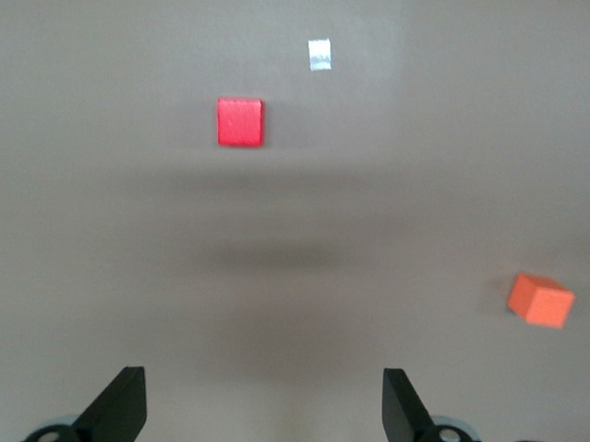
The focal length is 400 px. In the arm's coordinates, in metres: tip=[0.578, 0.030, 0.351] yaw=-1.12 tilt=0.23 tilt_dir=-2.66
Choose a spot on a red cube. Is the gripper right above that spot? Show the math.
Red cube: at (241, 121)
Going straight down, the gripper lands at: (280, 184)
Error right in the image ≈ -0.039 m
Error up in the image ≈ 0.080 m
Image right, in the arm's axes = (cos(yaw), sin(yaw)) = (cos(-1.12), sin(-1.12)) = (0.436, -0.900)
Image up, in the arm's axes = (-sin(yaw), cos(yaw)) = (0.900, 0.436)
Move = error right × image right + error up × image up = -0.039 × (0.436, -0.900) + 0.080 × (0.900, 0.436) = (0.055, 0.070) m
Goal = tip + move = (0.578, 0.030) + (0.055, 0.070) = (0.633, 0.100) m
Length of the move = √(0.055² + 0.070²) = 0.089 m
Lined up (within 0.02 m)? 0.089 ≥ 0.02, so no
